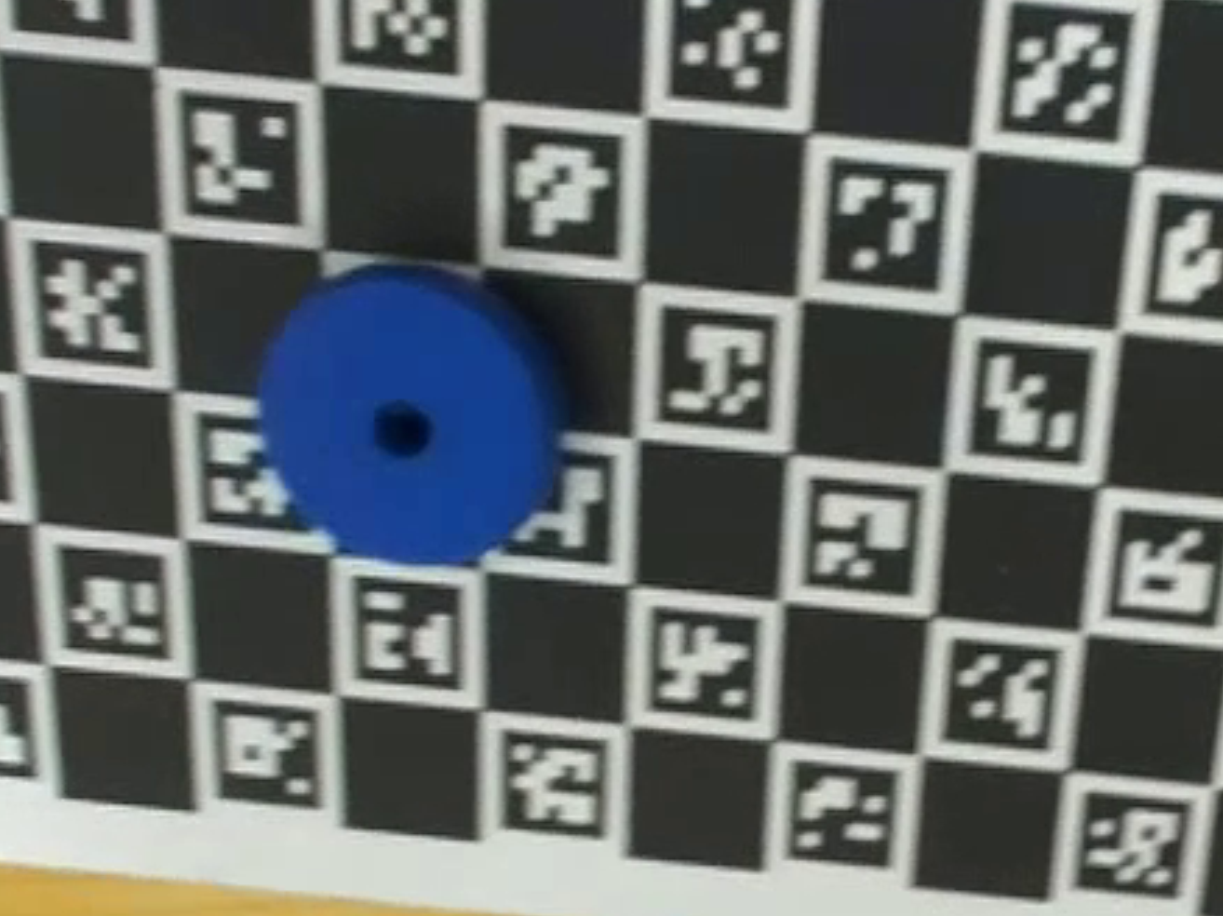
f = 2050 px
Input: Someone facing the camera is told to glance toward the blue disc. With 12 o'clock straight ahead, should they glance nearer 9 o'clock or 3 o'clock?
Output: 3 o'clock
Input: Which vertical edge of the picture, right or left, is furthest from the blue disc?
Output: right
